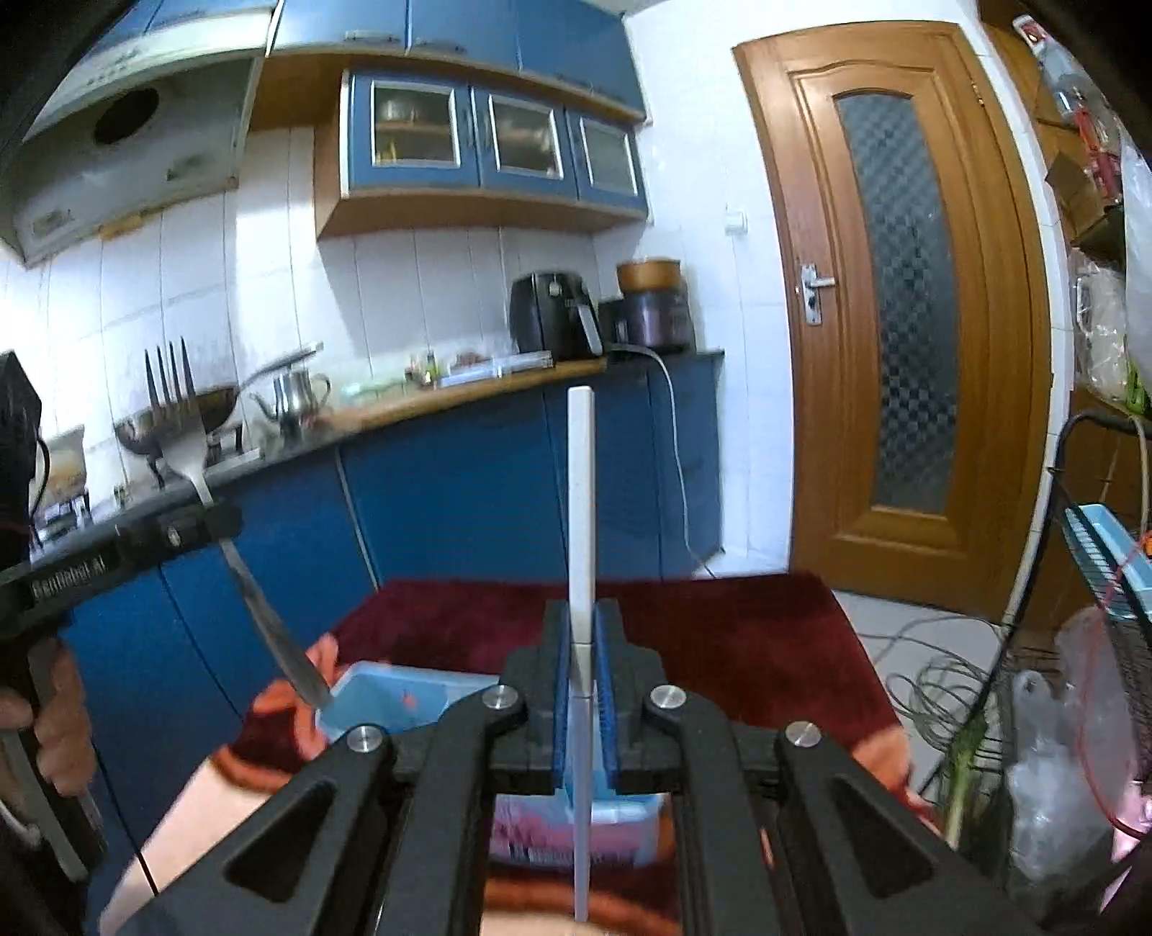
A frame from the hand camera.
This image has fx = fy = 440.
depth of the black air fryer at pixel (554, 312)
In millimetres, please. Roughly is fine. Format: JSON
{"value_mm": 1169}
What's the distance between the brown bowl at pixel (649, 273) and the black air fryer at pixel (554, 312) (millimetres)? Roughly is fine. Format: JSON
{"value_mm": 379}
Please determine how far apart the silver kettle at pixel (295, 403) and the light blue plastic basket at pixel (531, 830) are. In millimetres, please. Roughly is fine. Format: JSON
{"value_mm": 1101}
